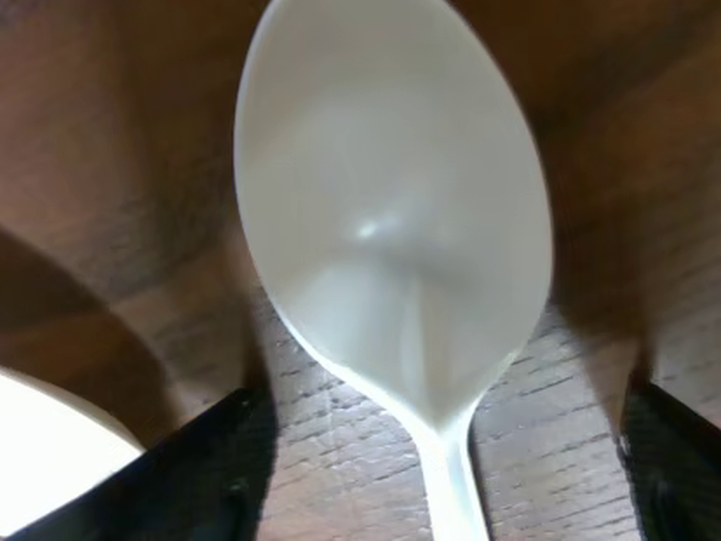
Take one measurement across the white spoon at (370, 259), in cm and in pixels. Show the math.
True size ≈ 4.3 cm
Edges: (270, 293), (546, 202)
Apparent size = √((546 − 270)² + (293 − 202)²) = 291 px
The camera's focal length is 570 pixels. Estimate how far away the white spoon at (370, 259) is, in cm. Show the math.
Distance from the camera = focal length × true size / apparent size = 570 × 4.3 / 291 = 8.4 cm
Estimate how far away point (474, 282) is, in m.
0.084
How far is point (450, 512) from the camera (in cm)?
10.2
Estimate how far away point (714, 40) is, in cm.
7.0
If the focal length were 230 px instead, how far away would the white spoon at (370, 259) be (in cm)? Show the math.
Distance from the camera = focal length × true size / apparent size = 230 × 4.3 / 291 = 3.4 cm
